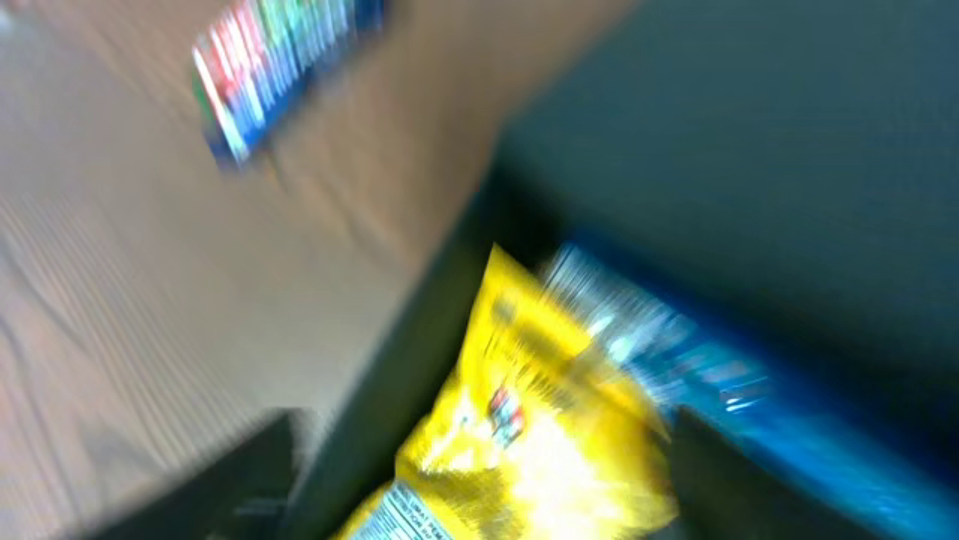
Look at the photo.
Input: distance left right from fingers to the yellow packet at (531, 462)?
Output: 1.9 centimetres right, roughly.
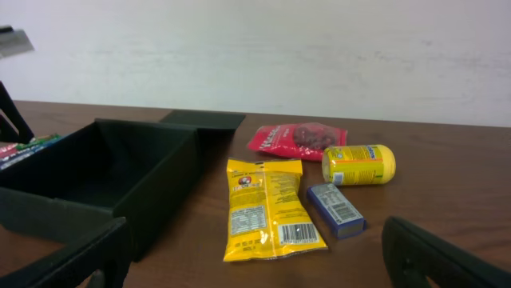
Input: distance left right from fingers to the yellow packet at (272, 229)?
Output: 2.1 centimetres right, roughly.
